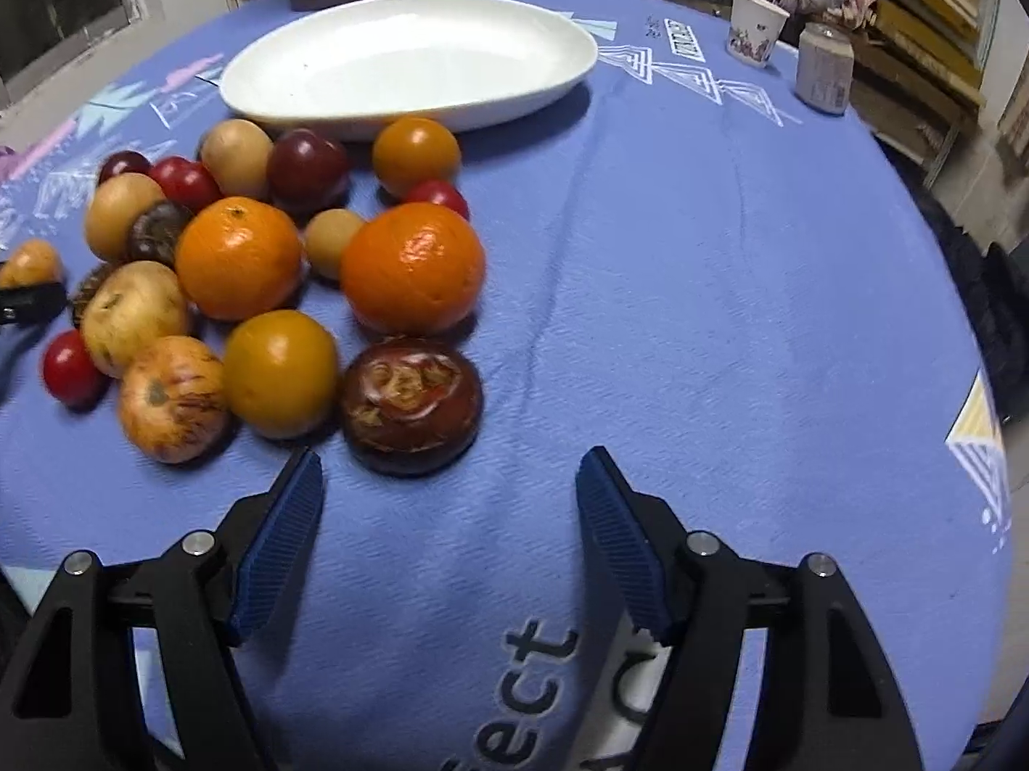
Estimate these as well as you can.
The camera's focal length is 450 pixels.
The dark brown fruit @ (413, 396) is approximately 39 millimetres in width.
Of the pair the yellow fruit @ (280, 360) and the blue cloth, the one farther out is the blue cloth.
